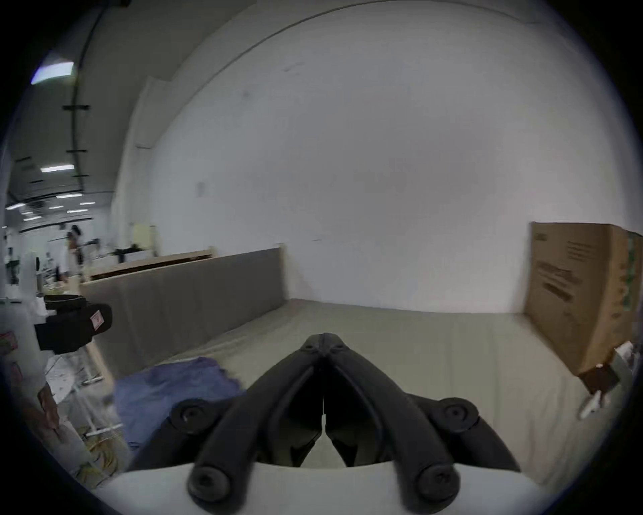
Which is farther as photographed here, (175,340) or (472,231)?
(472,231)

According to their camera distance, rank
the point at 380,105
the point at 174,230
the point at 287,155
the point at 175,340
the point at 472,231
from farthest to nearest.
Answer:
the point at 174,230 > the point at 287,155 > the point at 380,105 > the point at 472,231 > the point at 175,340

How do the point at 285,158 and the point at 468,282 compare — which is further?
the point at 285,158

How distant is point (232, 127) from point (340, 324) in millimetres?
1926

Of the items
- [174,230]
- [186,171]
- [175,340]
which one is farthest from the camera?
[174,230]

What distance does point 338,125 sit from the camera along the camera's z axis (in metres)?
0.989

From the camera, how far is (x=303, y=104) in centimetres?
106.9

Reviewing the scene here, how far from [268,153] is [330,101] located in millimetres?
590

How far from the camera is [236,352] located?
657 millimetres

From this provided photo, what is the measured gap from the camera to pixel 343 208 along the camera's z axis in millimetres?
1058

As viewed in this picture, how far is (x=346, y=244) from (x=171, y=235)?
284.8 centimetres

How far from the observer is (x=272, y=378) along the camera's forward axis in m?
0.067

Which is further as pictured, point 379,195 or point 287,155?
point 287,155

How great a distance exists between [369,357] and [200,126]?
287.6cm

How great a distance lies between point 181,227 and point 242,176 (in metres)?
1.487

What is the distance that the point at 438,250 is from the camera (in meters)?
0.846

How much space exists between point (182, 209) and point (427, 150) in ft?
9.063

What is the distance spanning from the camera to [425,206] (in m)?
0.849

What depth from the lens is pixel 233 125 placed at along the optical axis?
1.418 metres

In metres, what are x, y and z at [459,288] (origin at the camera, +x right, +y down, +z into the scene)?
(0.715, 0.160, 0.808)

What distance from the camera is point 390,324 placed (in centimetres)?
85.0

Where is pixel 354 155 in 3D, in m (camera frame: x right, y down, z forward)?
(0.191, -0.584, 0.979)

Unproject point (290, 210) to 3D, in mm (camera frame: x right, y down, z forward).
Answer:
(-209, -316, 1233)
